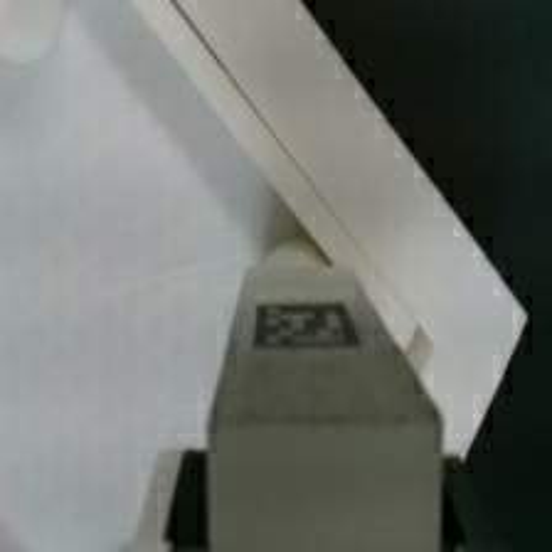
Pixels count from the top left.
Q: Find the distance between point (464, 99) and the camera. Answer in a sentence.
A: Its depth is about 13.3 centimeters.
Q: Checking: how far is point (18, 57) from my camera right now? Tell me briefly.
A: Roughly 13.1 centimeters.
Q: Camera distance of point (447, 190)? Answer in a sentence.
A: Its depth is about 13.5 centimeters.
Q: Assess if point (13, 279) is at a larger distance from the camera than point (437, 245).
A: yep
